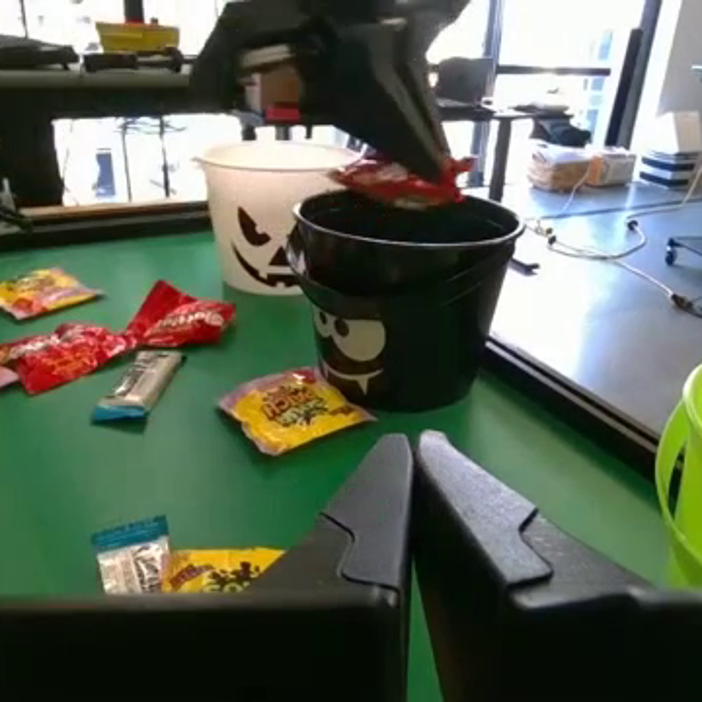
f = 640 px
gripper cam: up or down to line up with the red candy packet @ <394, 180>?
up
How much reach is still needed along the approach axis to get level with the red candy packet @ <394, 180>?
10.3 in
